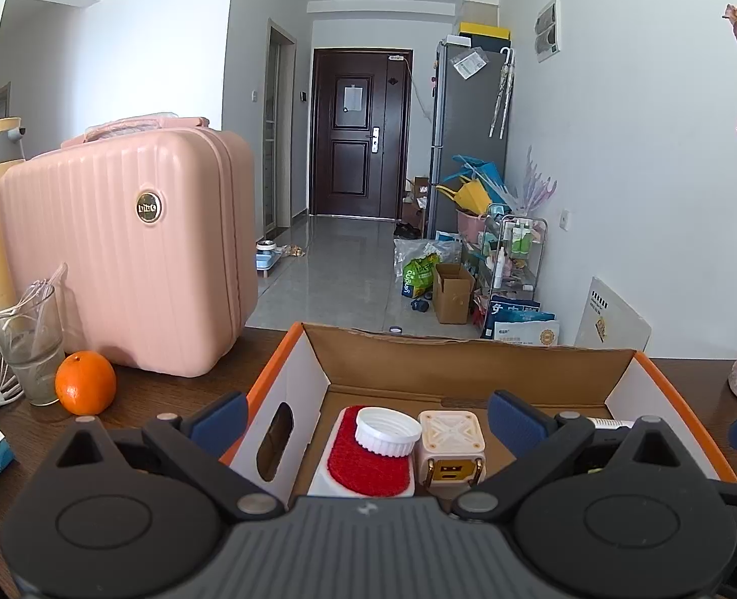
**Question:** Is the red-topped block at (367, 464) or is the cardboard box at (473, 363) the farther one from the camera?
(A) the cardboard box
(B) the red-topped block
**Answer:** (A) the cardboard box

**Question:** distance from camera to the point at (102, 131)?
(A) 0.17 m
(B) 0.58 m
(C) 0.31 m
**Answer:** (C) 0.31 m

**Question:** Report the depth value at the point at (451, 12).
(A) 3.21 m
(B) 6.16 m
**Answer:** (A) 3.21 m

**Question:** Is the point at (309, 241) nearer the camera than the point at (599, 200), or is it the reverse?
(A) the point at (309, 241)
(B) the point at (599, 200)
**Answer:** (B) the point at (599, 200)

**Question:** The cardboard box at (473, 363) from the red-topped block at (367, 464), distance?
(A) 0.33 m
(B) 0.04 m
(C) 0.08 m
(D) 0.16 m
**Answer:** (D) 0.16 m

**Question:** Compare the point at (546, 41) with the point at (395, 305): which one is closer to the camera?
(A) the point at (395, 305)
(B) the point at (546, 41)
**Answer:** (B) the point at (546, 41)

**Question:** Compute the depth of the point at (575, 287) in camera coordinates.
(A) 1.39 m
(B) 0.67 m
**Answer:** (A) 1.39 m

